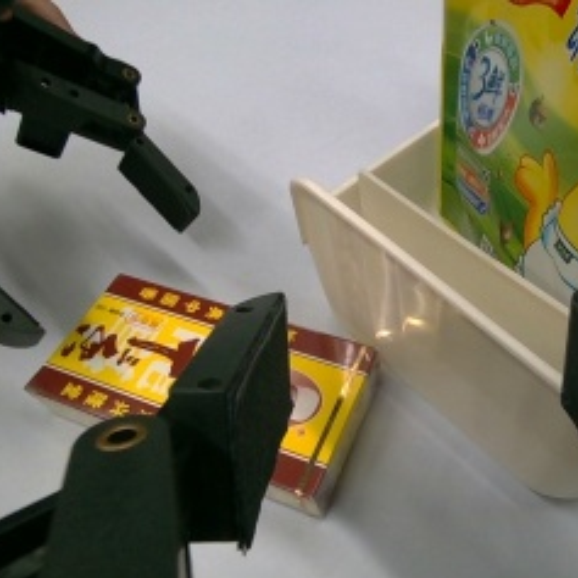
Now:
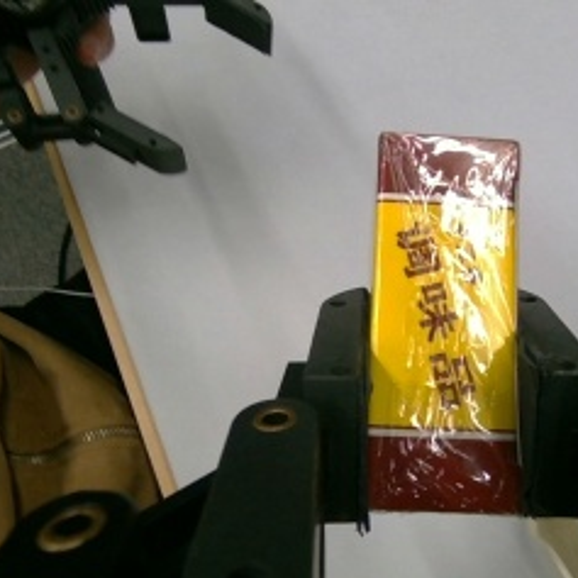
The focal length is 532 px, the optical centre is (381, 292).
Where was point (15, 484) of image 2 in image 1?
out of view
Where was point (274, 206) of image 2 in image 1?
hidden
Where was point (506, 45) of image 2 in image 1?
out of view
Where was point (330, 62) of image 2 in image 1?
[85, 32]
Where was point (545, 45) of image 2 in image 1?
out of view
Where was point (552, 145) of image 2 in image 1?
[308, 43]
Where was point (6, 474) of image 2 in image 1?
out of view
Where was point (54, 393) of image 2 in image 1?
out of view
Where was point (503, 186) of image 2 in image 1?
moved
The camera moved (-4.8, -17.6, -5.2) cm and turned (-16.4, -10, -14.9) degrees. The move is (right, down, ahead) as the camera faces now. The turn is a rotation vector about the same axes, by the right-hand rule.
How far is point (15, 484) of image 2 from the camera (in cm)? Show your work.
In image 1: out of view, so can't triangulate
Depth by eye ≈ 30.5 cm
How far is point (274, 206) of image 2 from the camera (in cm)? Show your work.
In image 1: hidden, so can't triangulate
Depth by eye ≈ 36.2 cm
